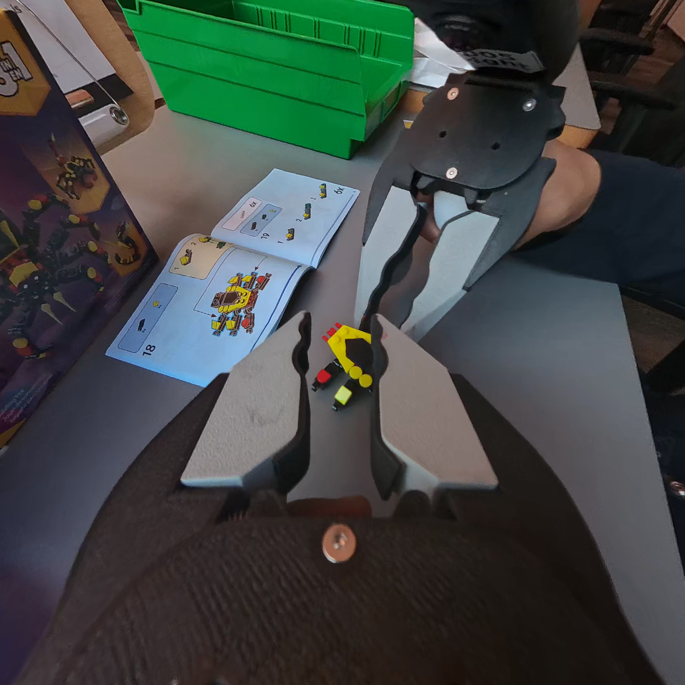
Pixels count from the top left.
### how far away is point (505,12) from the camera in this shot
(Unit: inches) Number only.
3.3

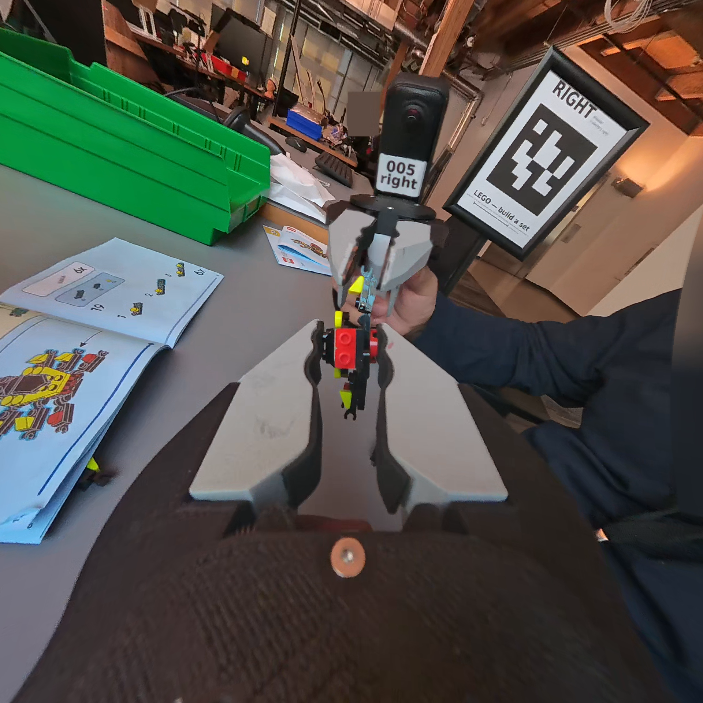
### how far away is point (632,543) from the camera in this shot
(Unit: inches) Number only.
8.9

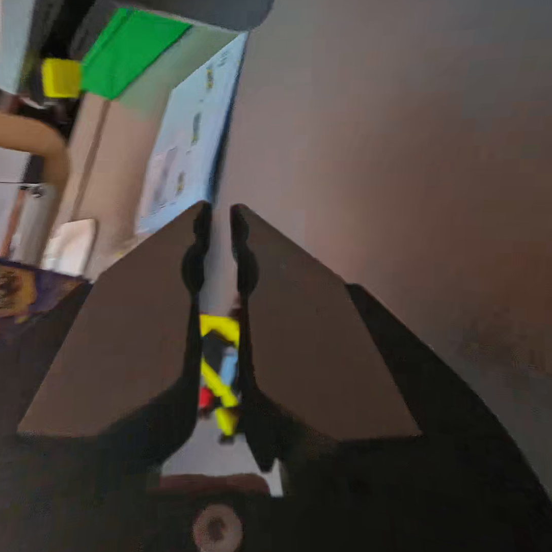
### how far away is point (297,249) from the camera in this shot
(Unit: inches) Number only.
4.3

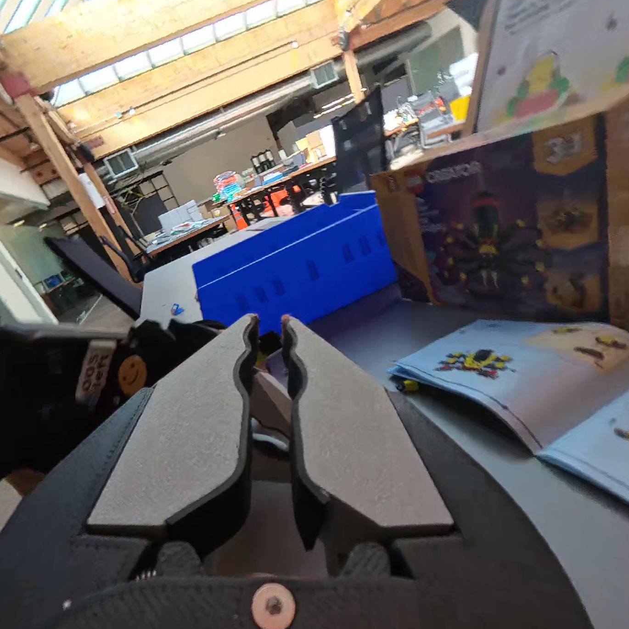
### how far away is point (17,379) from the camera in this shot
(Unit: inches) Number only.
6.1

